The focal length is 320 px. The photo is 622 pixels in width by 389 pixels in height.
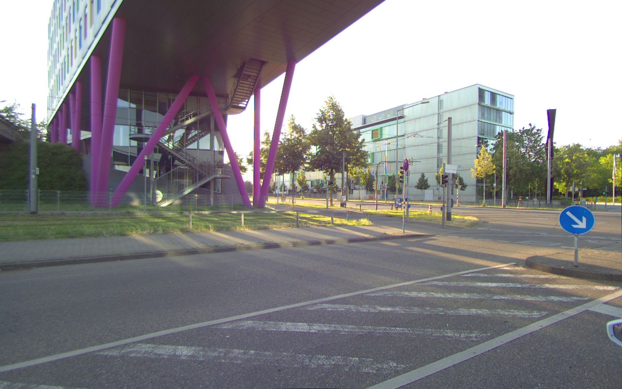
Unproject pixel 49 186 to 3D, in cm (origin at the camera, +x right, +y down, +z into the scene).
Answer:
(-2298, -88, 2774)

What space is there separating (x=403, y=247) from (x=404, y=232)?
154 inches

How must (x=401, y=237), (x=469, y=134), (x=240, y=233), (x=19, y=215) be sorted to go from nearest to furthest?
(x=240, y=233)
(x=401, y=237)
(x=19, y=215)
(x=469, y=134)

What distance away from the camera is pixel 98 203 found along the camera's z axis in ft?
80.7

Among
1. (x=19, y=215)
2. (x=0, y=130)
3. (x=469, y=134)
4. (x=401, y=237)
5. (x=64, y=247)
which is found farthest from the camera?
(x=469, y=134)

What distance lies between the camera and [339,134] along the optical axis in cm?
3808

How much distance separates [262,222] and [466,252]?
33.8 feet

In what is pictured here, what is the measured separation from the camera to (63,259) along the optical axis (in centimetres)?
728

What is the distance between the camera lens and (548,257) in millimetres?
7350

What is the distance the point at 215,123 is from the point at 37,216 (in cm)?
1661

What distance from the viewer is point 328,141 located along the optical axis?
3755cm

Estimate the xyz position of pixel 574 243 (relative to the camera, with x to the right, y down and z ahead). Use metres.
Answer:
(8.72, 1.50, 10.64)

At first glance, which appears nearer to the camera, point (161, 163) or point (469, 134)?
point (161, 163)

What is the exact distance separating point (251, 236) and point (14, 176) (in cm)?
2805

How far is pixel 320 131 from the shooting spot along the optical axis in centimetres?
3702

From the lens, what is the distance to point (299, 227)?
13724 millimetres

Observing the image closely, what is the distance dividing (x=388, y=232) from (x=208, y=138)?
1093 inches

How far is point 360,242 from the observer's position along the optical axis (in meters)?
10.9

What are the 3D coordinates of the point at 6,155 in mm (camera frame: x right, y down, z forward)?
(-27681, -3590, 28776)

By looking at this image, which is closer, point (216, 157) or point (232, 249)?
point (232, 249)

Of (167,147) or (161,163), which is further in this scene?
(161,163)

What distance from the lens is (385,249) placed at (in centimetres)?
956

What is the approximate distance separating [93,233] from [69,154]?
27596mm
